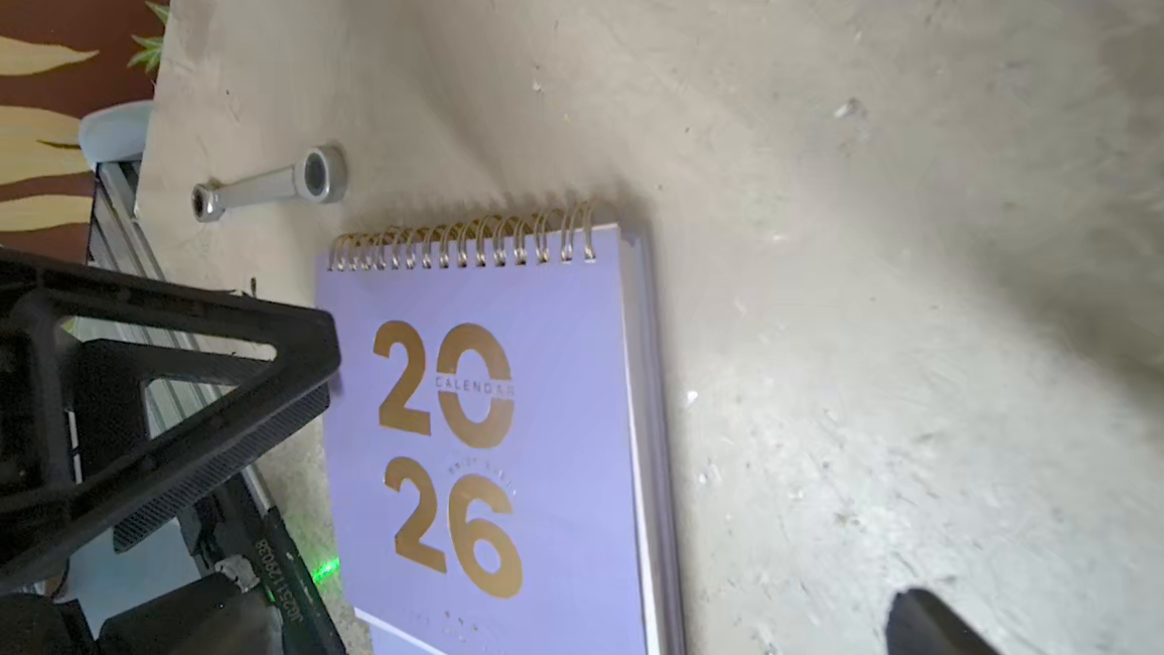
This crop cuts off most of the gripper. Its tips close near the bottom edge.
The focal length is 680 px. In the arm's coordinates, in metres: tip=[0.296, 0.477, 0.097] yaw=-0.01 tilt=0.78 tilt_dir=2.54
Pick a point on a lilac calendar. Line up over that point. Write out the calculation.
Lilac calendar: pixel (495, 437)
Where the gripper would land: (806, 462)
Error right in the picture ≈ -0.091 m
Error up in the picture ≈ -0.011 m, ignoring height (the point only appears above the landing spot because of the viewpoint)
Picture right, in the arm's axes = (cos(yaw), sin(yaw)) = (cos(-0.01), sin(-0.01)) = (1.000, -0.010)
Picture up, in the arm's axes = (-sin(yaw), cos(yaw)) = (0.010, 1.000)
Move = error right × picture right + error up × picture up = -0.091 × (1.000, -0.010) + (-0.011) × (0.010, 1.000) = (-0.091, -0.010) m
Target = tip + move = (0.296, 0.477) + (-0.091, -0.010) = (0.205, 0.467) m
Distance to move = √((-0.091)² + (-0.010)²) = 0.092 m
Already lined up (within 0.02 m)? 0.092 ≥ 0.02, so no
